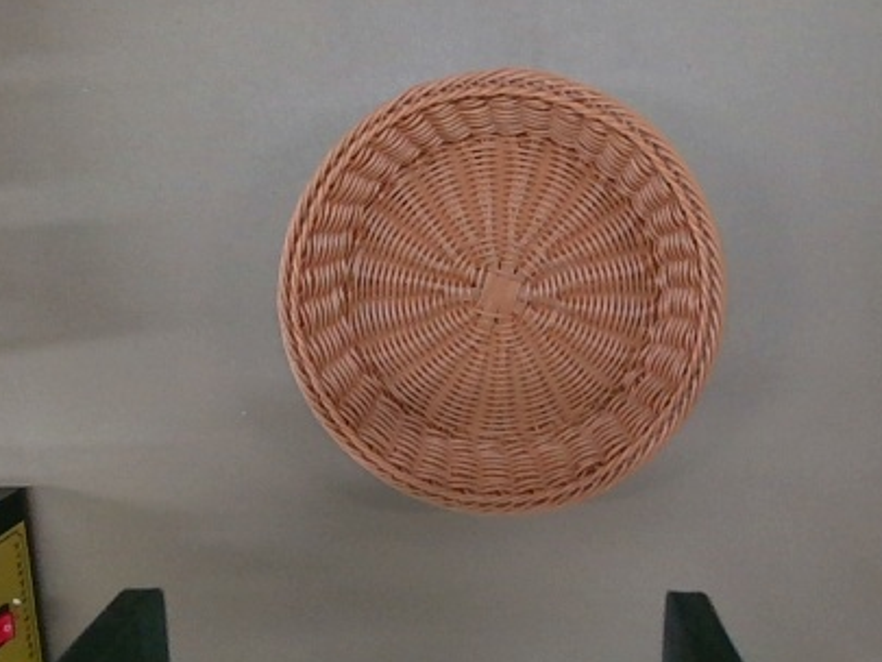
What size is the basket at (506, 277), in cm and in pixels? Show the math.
Physical span ≈ 29.0 cm
Edges: (346, 448), (658, 136)
Span in pixels = √((658 − 346)² + (448 − 136)²) = 441 px
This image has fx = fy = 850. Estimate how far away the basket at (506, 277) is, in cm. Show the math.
Distance from the camera = focal length × physical span / span in pixels = 850 × 29.0 / 441 = 55.9 cm
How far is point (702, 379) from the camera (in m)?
0.555
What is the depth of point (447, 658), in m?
0.653
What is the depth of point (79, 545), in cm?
64.2
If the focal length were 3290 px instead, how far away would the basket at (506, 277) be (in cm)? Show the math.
Distance from the camera = focal length × physical span / span in pixels = 3290 × 29.0 / 441 = 216.3 cm
